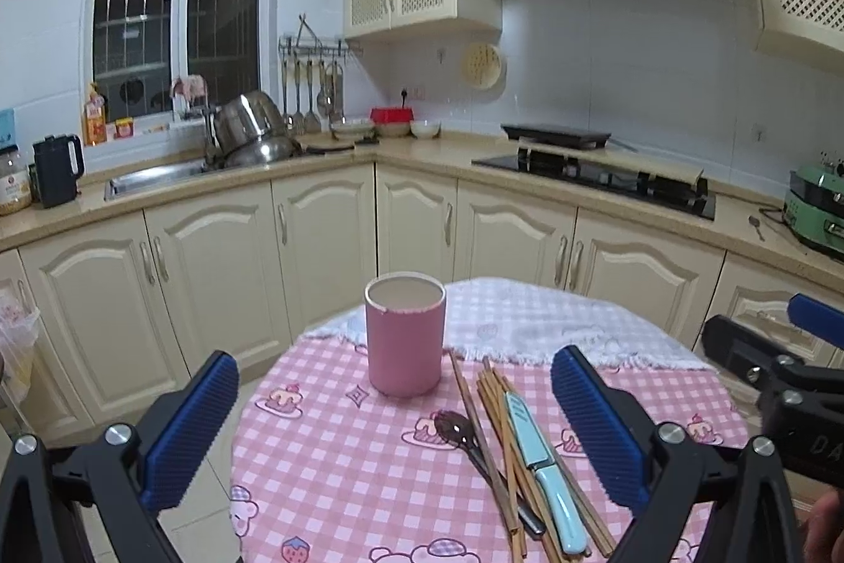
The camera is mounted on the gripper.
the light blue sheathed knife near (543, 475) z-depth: 10 inches
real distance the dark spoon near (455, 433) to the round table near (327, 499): 5 inches
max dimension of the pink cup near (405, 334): 5 inches
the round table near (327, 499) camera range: 10 inches
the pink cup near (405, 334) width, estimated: 3 inches
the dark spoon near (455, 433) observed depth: 13 inches
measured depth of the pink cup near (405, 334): 14 inches
